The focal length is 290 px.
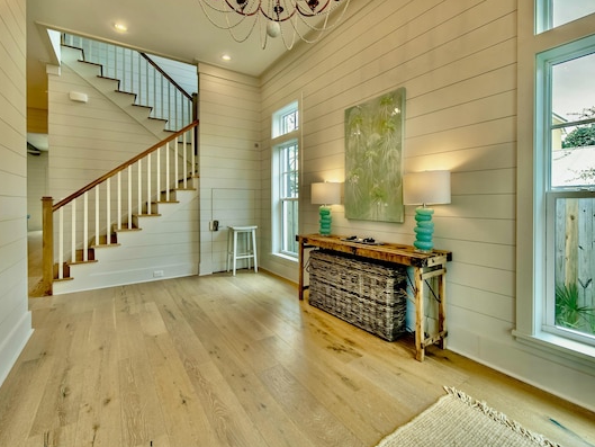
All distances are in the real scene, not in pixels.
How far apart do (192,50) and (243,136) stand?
1.37 metres

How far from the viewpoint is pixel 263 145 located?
5.02 meters

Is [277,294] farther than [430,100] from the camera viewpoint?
Yes

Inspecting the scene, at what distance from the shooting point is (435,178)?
2070 mm

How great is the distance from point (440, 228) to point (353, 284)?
90cm

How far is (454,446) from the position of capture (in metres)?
1.32

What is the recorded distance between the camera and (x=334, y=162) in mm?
3429

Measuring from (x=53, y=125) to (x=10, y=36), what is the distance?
9.80 ft

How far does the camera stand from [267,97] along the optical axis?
16.0 feet

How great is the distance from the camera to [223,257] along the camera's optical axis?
16.0ft

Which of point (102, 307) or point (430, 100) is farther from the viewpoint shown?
point (102, 307)

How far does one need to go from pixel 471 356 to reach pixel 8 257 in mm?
3470

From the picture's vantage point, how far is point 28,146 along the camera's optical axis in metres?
7.87

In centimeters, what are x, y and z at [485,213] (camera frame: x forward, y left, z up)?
(200, -133, 7)

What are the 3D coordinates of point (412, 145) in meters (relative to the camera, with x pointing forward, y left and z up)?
(2.51, -1.00, 0.67)

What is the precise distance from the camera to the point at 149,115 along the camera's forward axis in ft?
17.9

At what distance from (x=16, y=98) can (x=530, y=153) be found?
370 cm

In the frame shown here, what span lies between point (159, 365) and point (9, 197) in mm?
1627

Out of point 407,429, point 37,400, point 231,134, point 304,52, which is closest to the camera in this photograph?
point 407,429

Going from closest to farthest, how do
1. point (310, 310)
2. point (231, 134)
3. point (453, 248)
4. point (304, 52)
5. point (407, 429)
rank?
point (407, 429) → point (453, 248) → point (310, 310) → point (304, 52) → point (231, 134)

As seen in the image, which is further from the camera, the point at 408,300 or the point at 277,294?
the point at 277,294

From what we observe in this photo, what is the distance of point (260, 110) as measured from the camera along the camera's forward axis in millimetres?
5114

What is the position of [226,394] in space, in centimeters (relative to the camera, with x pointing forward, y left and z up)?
(174, 42, -102)
